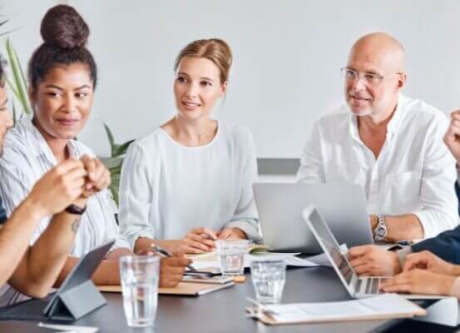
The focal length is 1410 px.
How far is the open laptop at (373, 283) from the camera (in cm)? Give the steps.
Opposite edges: (306, 207), (437, 298)
Real size: about 35.0 cm
Apparent size = sqrt((437 - 306)^2 + (298 - 207)^2) = 160 px
Depth = focal length * real size / apparent size = 1410 * 35.0 / 160 = 308.4 cm
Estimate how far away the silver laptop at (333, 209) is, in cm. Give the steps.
Opposite edges: (258, 218), (369, 220)
Real size: about 27.7 cm
Apparent size = sqrt((369 - 258)^2 + (220 - 218)^2) = 111 px
Depth = focal length * real size / apparent size = 1410 * 27.7 / 111 = 351.9 cm
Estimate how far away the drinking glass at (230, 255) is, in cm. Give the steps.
Opposite edges: (232, 239), (232, 276)
Real size: about 8.4 cm
Apparent size = 276 - 239 = 37 px
Depth = focal length * real size / apparent size = 1410 * 8.4 / 37 = 320.1 cm
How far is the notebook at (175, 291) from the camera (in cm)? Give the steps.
Opposite edges: (97, 286), (230, 286)
Real size: about 29.6 cm
Apparent size = 230 - 97 = 133 px
Depth = focal length * real size / apparent size = 1410 * 29.6 / 133 = 313.8 cm
